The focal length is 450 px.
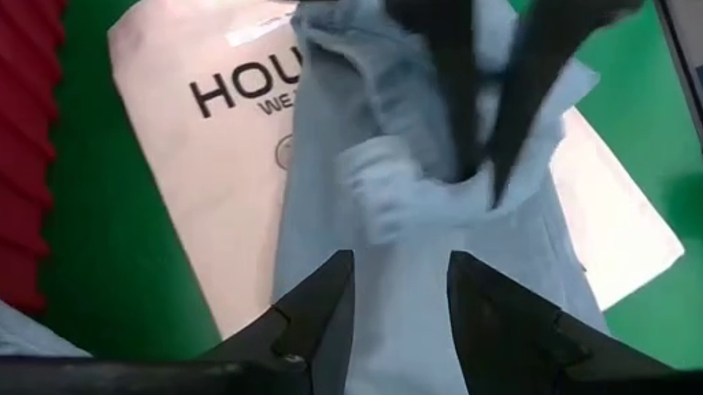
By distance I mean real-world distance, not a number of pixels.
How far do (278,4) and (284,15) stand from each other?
0.011 metres

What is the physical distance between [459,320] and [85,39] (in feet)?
1.146

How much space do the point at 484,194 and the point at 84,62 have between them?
0.304 m

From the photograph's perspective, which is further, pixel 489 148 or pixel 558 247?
pixel 558 247

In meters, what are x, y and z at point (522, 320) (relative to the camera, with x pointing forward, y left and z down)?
(0.070, -0.027, 0.019)

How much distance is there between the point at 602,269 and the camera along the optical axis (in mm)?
310

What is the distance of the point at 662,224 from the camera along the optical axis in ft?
1.072

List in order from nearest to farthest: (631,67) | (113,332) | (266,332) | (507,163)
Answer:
1. (266,332)
2. (507,163)
3. (113,332)
4. (631,67)

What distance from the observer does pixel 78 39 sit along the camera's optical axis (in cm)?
32.4

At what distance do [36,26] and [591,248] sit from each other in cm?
40.6

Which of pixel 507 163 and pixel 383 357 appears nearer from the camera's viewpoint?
pixel 507 163

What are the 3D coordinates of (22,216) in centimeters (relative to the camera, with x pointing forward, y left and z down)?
(25.4, 19.1, 1.1)

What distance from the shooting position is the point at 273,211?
11.72 inches

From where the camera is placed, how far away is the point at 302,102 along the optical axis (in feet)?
1.045

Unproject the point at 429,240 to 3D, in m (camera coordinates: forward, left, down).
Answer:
(0.296, -0.052, 0.029)

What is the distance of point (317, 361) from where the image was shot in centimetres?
6.2

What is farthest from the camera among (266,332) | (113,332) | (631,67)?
(631,67)

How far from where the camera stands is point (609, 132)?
34.7 cm

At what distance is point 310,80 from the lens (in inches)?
12.70

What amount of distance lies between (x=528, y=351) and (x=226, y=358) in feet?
0.141

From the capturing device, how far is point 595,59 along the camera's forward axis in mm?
369

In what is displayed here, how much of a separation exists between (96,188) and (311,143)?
0.146 meters
